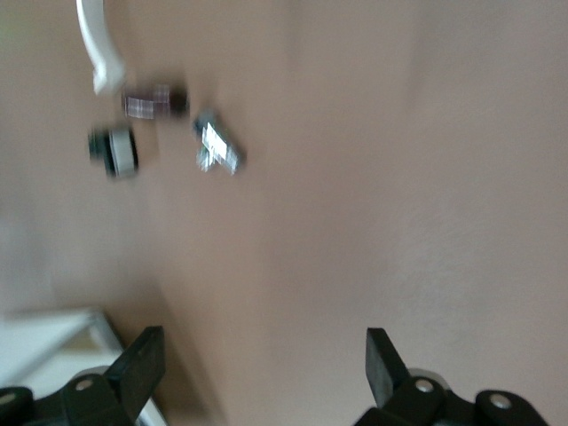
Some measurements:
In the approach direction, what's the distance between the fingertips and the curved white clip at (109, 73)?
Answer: It's 0.194 m.
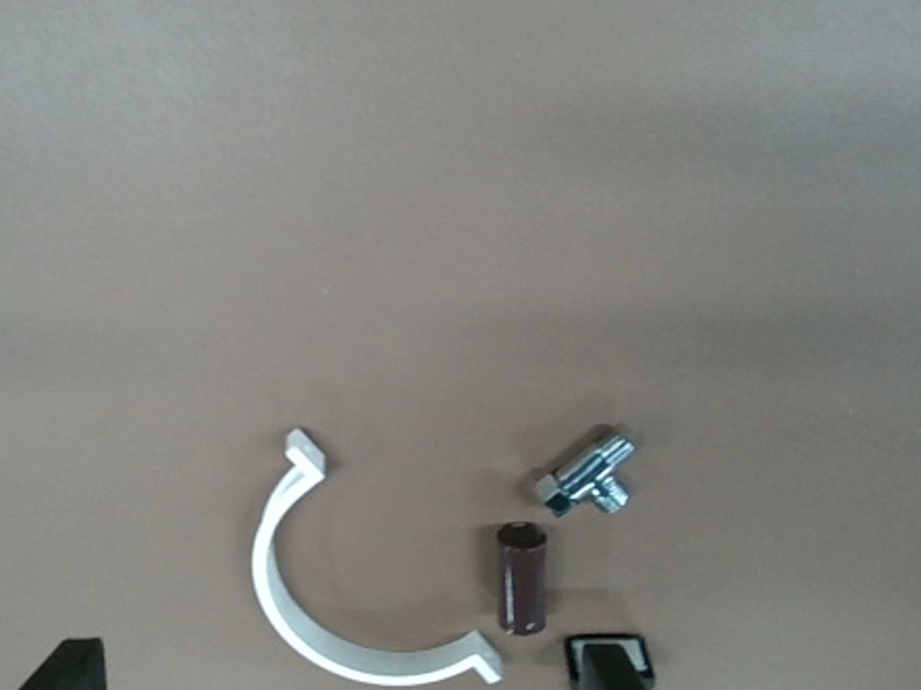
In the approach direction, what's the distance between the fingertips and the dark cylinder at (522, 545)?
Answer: It's 0.294 m.
